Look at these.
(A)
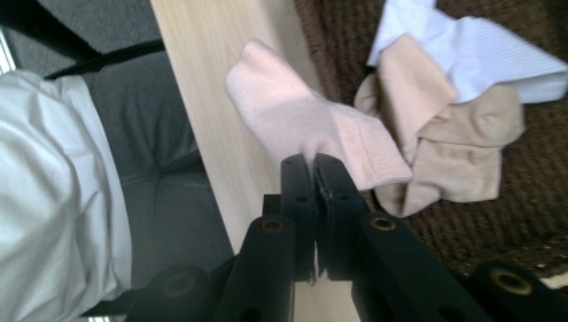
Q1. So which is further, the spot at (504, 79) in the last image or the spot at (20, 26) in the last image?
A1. spot at (20, 26) in the last image

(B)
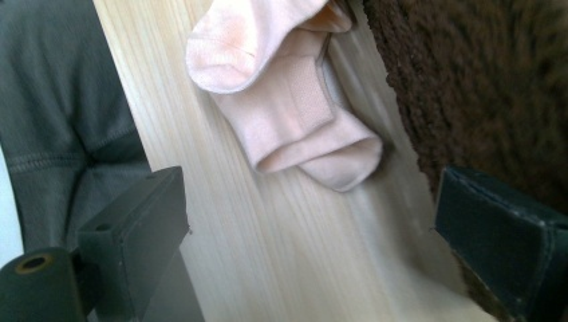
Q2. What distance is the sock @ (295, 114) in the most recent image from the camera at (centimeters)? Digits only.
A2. 17.3

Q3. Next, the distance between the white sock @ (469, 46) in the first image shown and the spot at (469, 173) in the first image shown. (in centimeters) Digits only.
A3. 12.5

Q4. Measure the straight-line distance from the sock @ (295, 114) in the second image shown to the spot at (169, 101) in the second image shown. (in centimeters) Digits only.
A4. 8.2

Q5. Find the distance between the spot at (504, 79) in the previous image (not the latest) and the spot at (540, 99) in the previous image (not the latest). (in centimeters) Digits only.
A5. 5.2

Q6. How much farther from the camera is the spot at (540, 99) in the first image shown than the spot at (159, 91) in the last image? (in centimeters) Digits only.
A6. 9.9

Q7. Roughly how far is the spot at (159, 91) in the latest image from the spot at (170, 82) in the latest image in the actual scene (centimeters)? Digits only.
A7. 0.9

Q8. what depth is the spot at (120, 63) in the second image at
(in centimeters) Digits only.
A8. 19.1

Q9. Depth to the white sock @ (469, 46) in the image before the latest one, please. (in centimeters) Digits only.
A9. 28.5

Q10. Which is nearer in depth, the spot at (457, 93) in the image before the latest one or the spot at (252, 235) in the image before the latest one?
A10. spot at (252, 235) in the image before the latest one

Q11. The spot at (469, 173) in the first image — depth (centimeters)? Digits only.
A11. 28.1

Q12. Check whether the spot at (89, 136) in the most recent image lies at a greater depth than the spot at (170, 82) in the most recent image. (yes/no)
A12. Yes

